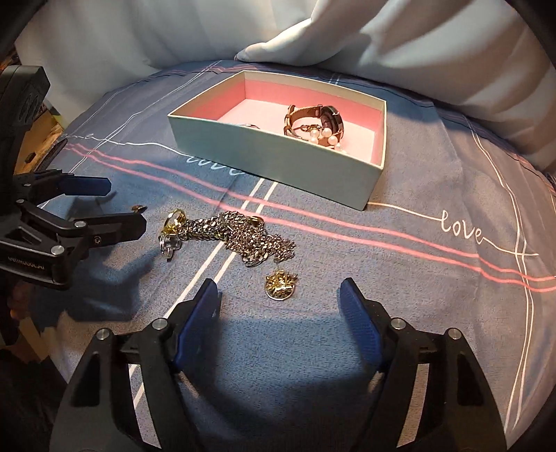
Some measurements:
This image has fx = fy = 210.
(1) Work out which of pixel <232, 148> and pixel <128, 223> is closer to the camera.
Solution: pixel <128, 223>
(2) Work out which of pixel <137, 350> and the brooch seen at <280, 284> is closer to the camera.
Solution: pixel <137, 350>
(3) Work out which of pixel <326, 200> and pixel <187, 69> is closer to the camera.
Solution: pixel <326, 200>
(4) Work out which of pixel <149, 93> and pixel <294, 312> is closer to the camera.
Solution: pixel <294, 312>
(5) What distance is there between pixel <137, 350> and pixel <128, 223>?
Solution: 8.0 cm
